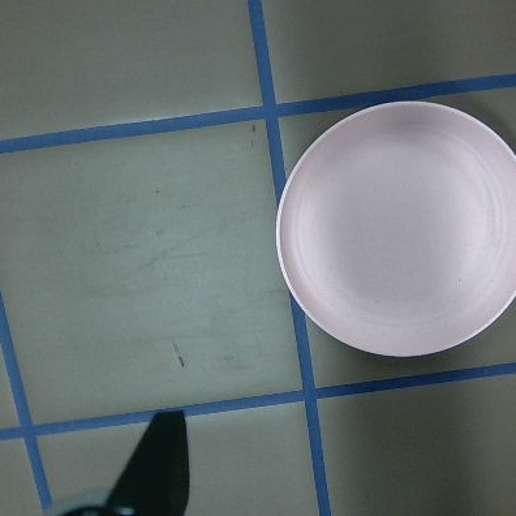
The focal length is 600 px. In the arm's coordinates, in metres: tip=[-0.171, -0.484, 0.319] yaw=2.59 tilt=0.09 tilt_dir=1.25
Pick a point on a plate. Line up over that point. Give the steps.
Plate: pixel (408, 229)
Where the gripper would land: (327, 202)
Offset right in the image ≈ 0.065 m
Offset up in the image ≈ -0.023 m
Image right, in the arm's axes = (cos(yaw), sin(yaw)) = (cos(2.59), sin(2.59)) = (-0.852, 0.524)
Image up, in the arm's axes = (-sin(yaw), cos(yaw)) = (-0.524, -0.852)
Move = offset right × image right + offset up × image up = 0.065 × (-0.852, 0.524) + (-0.023) × (-0.524, -0.852) = (-0.043, 0.054) m
New position = tip + move = (-0.171, -0.484) + (-0.043, 0.054) = (-0.214, -0.430) m
Distance to move = √((-0.043)² + 0.054²) = 0.069 m
Lined up to begin with (within 0.02 m)? 0.069 ≥ 0.02, so no
